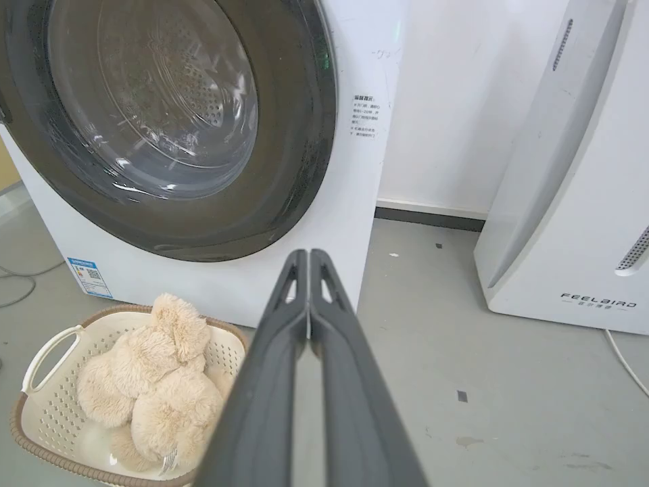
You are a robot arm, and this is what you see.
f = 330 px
Measured in 3D, the distance from the surface at 209,72 to the surface at 92,399 is 0.502 m.
The camera is separated from the surface at 209,72 by 0.409 m.
In the comparison between the surface at 30,457 and the surface at 364,283, the closer to the camera is the surface at 30,457.
Straight-line distance, the surface at 591,75 to the surface at 372,323: 0.567 m.
The Euclidean distance from the surface at 471,312 to the surface at 364,283 measures 0.253 m.
The depth of the surface at 591,75 is 0.485 m.
